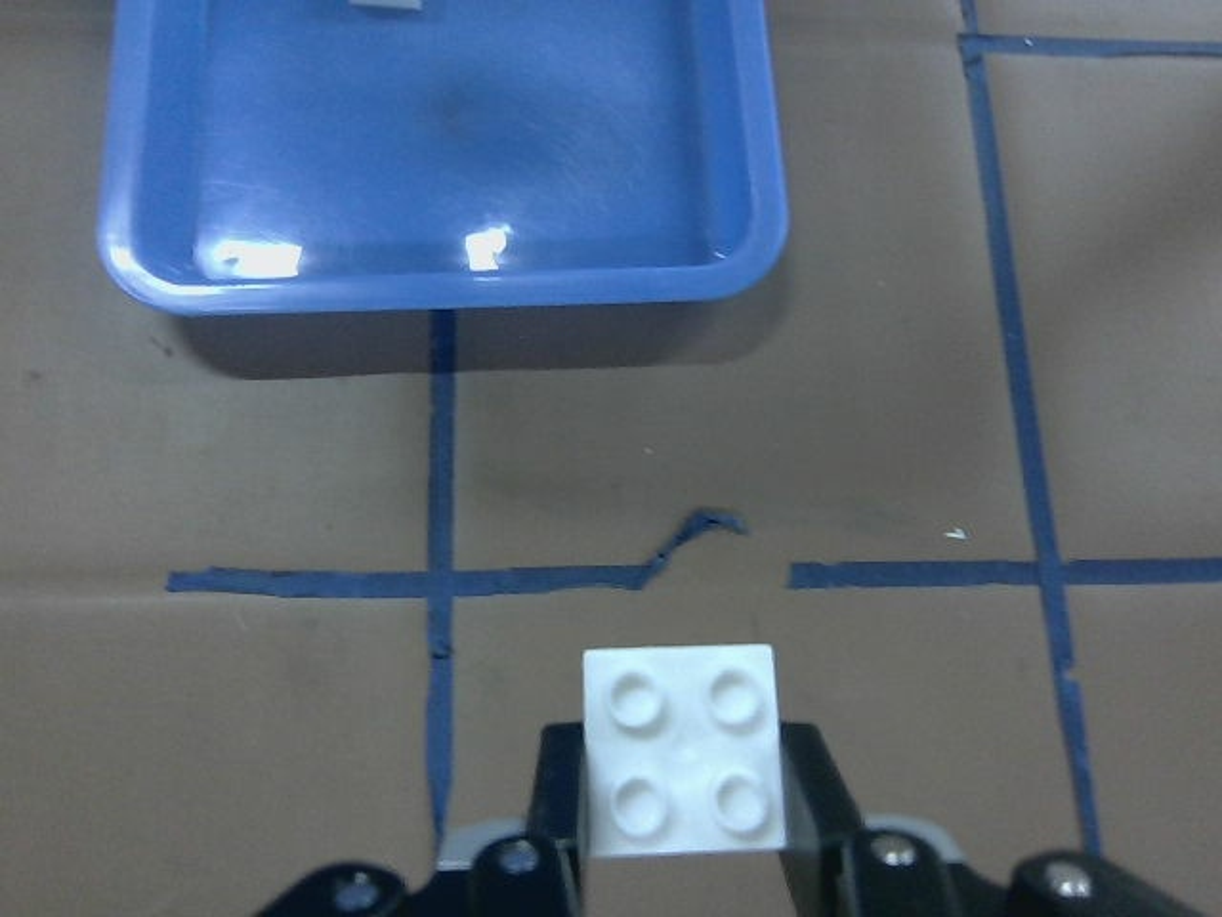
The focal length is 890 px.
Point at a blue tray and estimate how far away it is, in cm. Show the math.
Position in the image: (316, 153)
Edges: (105, 157), (779, 157)
Span in the image = 779 - 105 = 674 px
Real span: about 26.2 cm
Distance = focal length * real span / span in the image = 890 * 26.2 / 674 = 34.6 cm
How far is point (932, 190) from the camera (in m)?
0.385
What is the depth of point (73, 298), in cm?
36.0
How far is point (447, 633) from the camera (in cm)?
33.4
